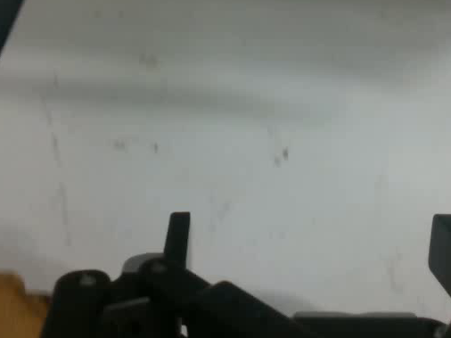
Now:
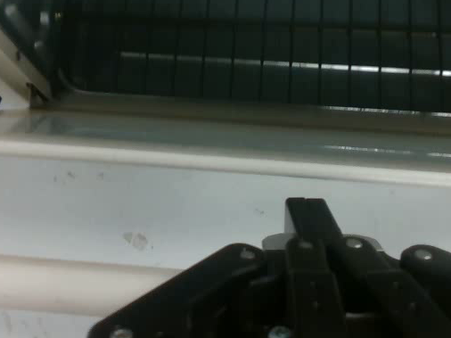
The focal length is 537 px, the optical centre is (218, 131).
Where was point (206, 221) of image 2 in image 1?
[204, 43]
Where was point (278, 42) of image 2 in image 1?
out of view
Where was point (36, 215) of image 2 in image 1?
[71, 38]
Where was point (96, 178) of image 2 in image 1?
[118, 13]
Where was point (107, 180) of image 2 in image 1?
[127, 14]
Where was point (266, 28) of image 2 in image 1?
out of view
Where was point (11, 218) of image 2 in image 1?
[51, 41]
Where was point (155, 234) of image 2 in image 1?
[165, 52]
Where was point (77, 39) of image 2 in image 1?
out of view
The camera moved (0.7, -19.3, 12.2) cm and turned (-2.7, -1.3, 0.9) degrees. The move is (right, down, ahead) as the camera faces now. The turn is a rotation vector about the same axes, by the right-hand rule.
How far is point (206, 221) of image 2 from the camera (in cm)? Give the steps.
In image 1: (204, 43)
Lens distortion: small
Corrected for the turn = (204, 43) rotated by (2.7, 1.3, -0.9) degrees = (215, 17)
Shift in y = 17 - 221 = -204 px
Pixels from centre = 17 - 131 = -114 px
Depth = (focal length × move down - pixels from centre × move ahead) / shift = (537 × (-19.3) - (-114) × 12.2) / (-204) = (-10364.1 - (-1390.8)) / (-204) = -8973.3 / (-204) = 44.0 cm
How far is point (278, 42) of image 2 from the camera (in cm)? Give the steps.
In image 1: out of view, so can't triangulate
Estimated depth ≈ 45.9 cm
